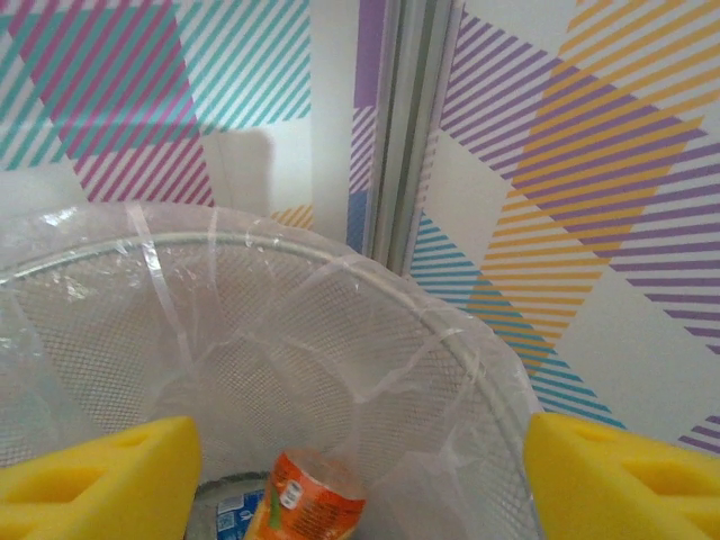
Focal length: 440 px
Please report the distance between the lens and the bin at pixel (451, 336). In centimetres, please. 17.7 cm.
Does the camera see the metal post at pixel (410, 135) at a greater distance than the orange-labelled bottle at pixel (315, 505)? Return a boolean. True
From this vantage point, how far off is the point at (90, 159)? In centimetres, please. 30.2 cm.
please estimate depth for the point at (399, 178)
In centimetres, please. 40.6 cm.
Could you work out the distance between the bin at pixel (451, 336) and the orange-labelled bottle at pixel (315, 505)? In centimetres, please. 15.0 cm.
